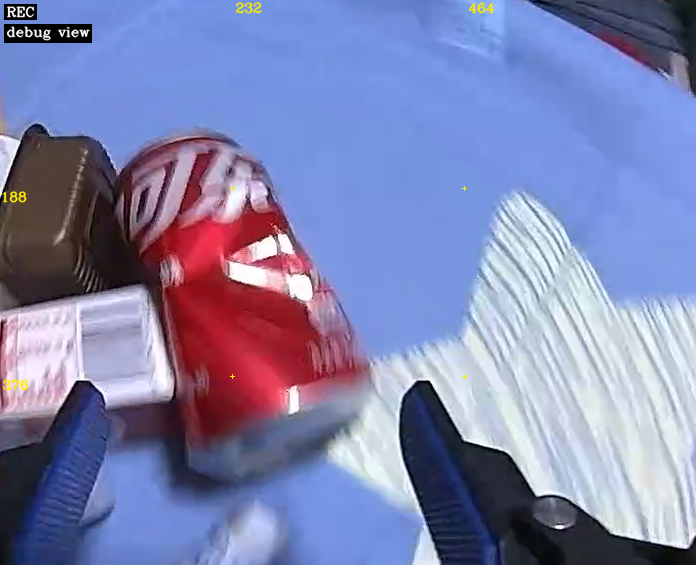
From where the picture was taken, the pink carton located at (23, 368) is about 0.166 m away.
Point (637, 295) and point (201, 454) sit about 0.202 m from each other.
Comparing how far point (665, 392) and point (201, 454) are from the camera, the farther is point (665, 392).
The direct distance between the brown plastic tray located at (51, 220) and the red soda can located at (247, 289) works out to 0.070 m.
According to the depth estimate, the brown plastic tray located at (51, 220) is 0.177 m from the camera.
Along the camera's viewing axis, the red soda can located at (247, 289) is 0.169 m out.
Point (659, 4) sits 1.575 m from the camera.
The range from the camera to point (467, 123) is 0.293 m.
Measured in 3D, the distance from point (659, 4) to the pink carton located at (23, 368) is 1.991 m.
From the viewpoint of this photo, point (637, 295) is 0.258 m away.
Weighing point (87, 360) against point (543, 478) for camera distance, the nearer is point (87, 360).
